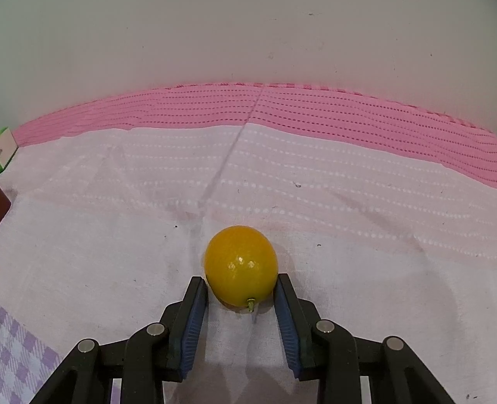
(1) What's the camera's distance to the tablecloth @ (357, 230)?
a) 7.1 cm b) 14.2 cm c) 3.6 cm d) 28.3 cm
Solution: b
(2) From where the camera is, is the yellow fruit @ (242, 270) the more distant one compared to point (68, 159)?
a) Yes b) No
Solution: b
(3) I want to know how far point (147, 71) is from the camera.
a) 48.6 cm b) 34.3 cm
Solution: b
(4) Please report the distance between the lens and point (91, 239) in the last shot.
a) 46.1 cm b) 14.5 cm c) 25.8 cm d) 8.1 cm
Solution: b
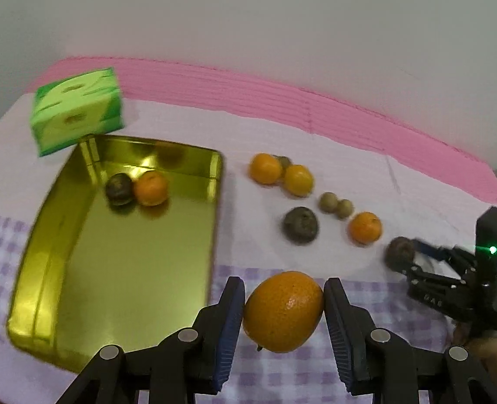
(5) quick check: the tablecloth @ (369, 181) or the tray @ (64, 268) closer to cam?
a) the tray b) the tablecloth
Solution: a
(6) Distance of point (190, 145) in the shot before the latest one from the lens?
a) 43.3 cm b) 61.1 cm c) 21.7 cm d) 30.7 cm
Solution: c
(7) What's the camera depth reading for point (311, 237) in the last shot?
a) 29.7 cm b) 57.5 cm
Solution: a
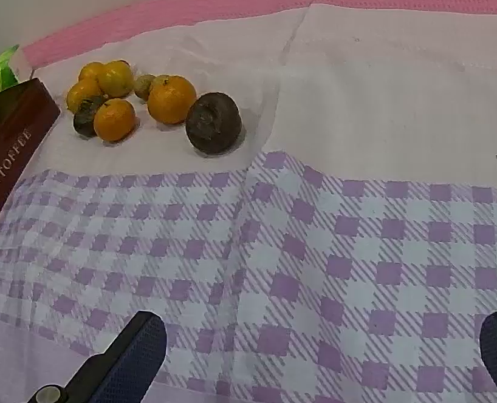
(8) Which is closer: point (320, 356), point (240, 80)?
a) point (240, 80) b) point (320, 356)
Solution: b
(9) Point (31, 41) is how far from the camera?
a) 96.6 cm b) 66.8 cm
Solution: b
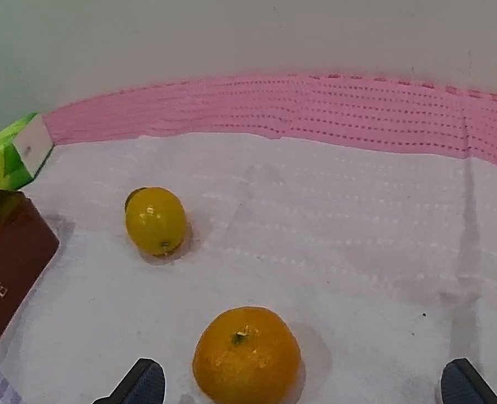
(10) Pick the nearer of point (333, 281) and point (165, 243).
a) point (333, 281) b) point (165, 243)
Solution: a
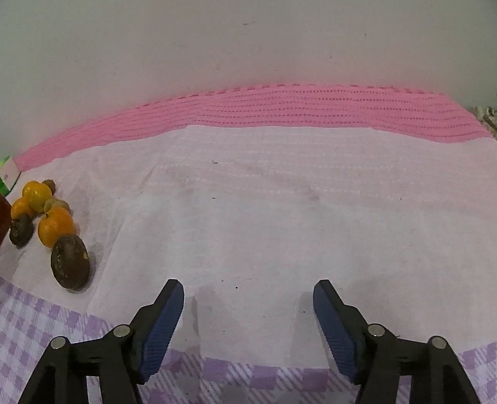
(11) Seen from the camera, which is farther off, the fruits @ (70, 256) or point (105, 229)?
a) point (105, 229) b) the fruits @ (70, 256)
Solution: a
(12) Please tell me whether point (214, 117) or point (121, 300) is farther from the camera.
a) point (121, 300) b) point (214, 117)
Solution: b
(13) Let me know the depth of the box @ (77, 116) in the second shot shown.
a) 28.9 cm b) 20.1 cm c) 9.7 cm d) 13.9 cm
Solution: a
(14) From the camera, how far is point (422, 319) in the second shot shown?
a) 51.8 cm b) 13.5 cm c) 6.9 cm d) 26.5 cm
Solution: d
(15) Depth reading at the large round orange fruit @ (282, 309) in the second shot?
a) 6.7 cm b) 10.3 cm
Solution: b
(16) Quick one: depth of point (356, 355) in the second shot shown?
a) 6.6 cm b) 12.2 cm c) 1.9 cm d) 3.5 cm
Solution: a
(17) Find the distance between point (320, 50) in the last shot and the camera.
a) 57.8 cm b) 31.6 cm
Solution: b
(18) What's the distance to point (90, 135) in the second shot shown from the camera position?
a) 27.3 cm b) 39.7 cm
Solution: a
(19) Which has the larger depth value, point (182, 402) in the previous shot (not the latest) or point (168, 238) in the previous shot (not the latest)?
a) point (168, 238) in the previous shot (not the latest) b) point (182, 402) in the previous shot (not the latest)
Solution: a
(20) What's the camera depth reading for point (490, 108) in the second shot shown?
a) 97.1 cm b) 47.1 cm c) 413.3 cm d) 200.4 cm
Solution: b
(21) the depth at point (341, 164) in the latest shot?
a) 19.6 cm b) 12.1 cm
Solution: a
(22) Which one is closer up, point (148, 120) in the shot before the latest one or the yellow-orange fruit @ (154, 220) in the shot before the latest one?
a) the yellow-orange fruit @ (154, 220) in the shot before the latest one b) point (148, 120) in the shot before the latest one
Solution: a
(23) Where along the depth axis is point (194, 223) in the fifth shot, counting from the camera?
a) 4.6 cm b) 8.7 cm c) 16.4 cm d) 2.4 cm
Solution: c
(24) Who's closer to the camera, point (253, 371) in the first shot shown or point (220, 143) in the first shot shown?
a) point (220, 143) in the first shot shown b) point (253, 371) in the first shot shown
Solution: b
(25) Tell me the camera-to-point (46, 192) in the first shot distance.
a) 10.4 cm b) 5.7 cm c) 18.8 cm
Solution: c
